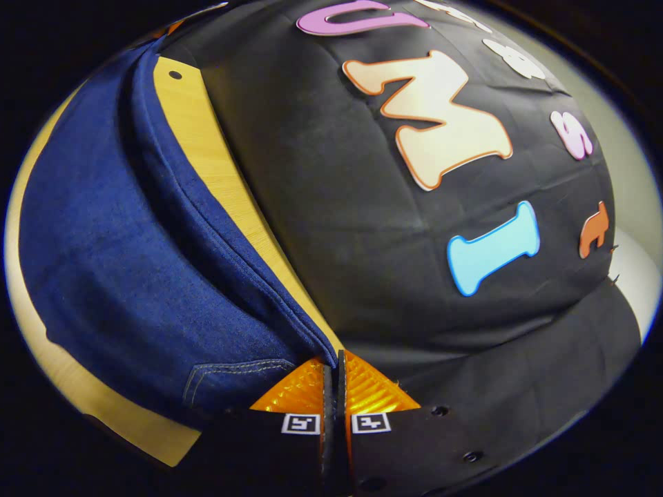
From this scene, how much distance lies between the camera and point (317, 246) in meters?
0.50

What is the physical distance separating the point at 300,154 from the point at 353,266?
0.989ft

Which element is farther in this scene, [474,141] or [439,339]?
[439,339]

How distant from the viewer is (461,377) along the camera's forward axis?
534 millimetres

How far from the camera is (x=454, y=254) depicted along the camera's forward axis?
17.88 inches

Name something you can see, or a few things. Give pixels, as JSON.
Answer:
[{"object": "jeans", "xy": [121, 262]}]

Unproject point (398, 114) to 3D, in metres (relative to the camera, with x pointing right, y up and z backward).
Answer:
(0.136, 0.314, -0.363)

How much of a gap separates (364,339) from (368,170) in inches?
21.31

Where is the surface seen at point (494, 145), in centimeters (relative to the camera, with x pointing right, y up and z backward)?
(38.3, 28.2, -36.2)

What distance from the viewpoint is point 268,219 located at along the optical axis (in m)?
0.51

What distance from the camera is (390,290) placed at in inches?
20.26

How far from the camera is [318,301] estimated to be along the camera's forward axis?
576 millimetres

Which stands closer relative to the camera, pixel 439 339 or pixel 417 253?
pixel 417 253

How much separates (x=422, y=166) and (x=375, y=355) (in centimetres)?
63.8

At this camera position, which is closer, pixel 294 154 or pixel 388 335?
pixel 294 154

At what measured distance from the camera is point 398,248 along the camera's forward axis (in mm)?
466

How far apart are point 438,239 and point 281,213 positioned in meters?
0.36

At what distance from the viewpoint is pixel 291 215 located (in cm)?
48.0
